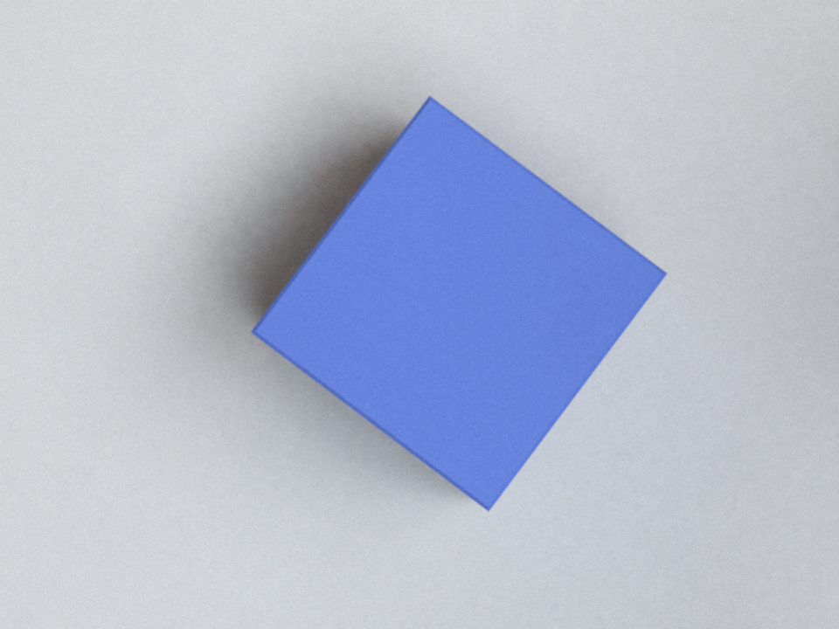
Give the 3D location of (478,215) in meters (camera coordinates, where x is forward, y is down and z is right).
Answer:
(0.441, -0.019, 0.011)

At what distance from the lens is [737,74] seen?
500 mm

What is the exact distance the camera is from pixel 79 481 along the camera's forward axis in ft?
1.627

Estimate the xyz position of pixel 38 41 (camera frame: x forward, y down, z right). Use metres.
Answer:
(0.500, -0.059, -0.083)

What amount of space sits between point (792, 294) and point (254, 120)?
12.2cm

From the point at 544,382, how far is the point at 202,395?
3.58 inches

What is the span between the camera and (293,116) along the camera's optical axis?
49.9 centimetres

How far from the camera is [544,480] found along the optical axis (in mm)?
496

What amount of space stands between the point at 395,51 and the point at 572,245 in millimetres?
81

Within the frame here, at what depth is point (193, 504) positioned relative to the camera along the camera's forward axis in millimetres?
496

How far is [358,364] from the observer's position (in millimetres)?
440

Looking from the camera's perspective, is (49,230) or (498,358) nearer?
(498,358)

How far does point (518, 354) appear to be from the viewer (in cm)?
44.0

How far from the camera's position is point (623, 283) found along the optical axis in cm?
44.1

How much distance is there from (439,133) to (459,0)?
0.222ft

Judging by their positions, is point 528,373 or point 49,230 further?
point 49,230

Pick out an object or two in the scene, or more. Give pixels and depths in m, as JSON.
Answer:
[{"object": "cube", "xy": [459, 303], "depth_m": 0.441}]
